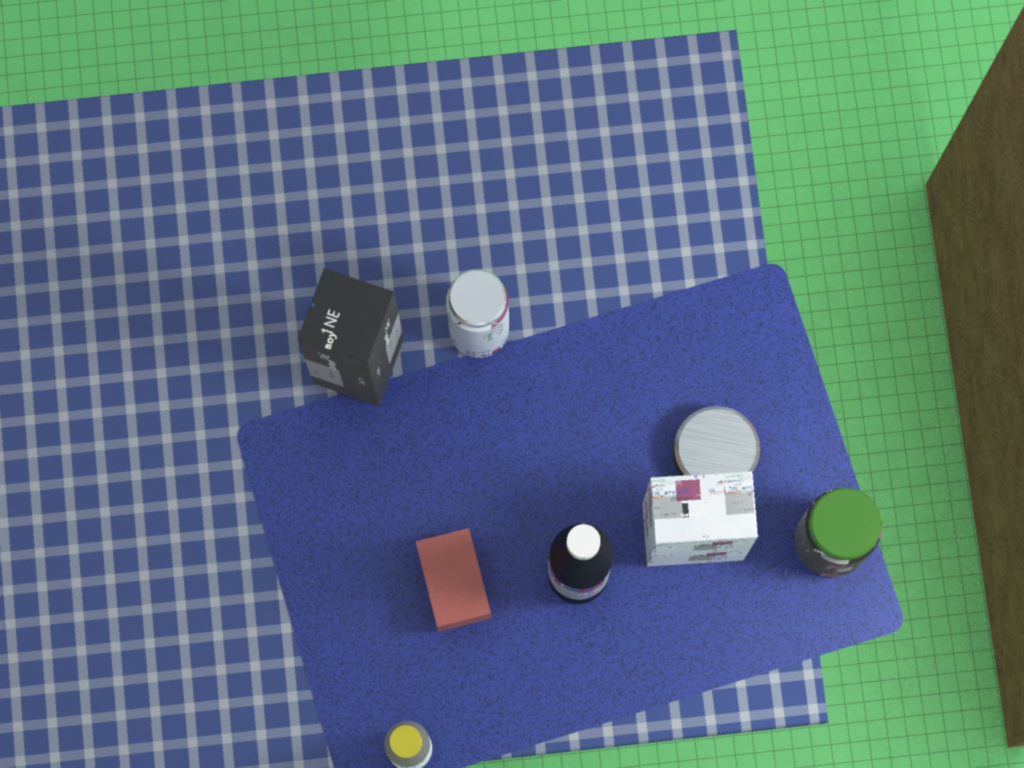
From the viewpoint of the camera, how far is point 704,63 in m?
2.74

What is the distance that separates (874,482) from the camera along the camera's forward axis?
340.4 centimetres

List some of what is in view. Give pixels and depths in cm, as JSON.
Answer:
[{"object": "box", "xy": [699, 518], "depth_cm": 248.4}, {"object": "jar", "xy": [838, 532], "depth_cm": 252.0}]

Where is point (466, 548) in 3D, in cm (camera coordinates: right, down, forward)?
(-4.5, 16.2, 259.7)

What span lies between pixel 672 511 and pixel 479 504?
246 millimetres

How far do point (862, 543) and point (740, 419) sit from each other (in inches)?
7.64

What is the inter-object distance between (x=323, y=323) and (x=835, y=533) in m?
0.53

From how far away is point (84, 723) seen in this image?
2.61m

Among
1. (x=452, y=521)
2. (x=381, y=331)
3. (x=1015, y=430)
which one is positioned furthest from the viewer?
(x=1015, y=430)

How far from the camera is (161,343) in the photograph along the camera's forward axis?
268.4 centimetres

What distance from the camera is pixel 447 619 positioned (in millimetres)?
2583

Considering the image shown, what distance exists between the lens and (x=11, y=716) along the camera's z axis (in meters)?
2.61

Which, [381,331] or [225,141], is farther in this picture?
[225,141]

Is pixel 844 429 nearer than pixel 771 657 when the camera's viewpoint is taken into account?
No

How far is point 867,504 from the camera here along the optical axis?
8.287ft

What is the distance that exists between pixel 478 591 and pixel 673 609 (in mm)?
198

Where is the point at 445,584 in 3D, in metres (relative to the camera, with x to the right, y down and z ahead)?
(-0.065, 0.196, 2.590)

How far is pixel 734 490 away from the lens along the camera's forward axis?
8.166 ft
